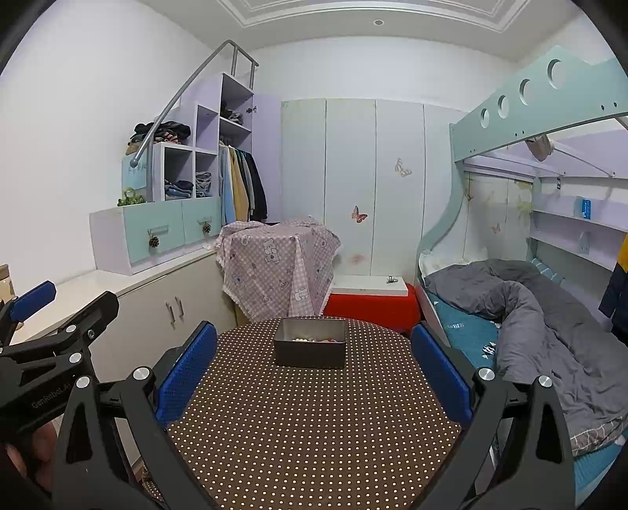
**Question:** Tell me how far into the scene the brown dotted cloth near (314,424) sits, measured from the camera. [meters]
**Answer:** 0.318 m

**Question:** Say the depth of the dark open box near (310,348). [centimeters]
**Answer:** 44.8 cm

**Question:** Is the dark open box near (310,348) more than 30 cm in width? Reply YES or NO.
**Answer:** NO

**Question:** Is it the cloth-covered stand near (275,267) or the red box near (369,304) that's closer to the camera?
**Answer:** the cloth-covered stand

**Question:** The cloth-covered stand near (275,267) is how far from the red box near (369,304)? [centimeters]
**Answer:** 74.9 cm

